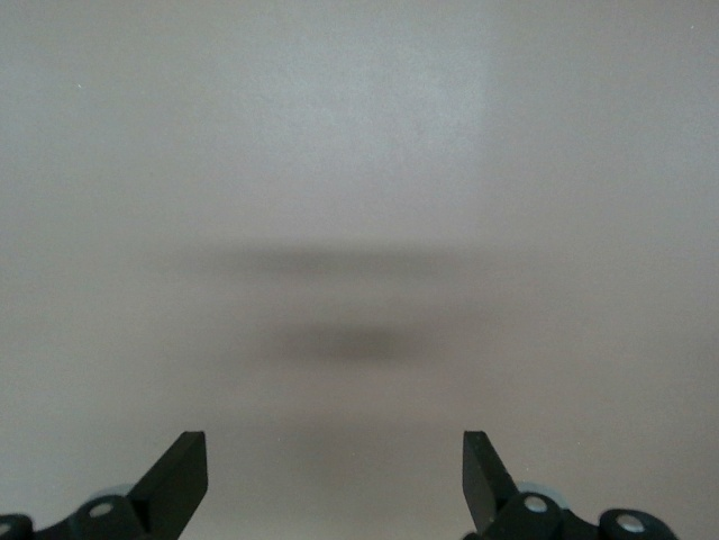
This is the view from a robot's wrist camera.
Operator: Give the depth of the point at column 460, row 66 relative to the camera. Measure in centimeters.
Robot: about 40.6 centimeters
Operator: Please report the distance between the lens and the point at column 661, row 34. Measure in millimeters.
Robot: about 398 millimeters
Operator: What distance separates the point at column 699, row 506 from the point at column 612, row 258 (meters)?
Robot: about 0.328 meters
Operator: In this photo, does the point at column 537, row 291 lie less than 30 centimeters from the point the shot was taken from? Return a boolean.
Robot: false
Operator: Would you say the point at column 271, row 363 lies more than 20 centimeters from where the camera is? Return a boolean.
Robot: true
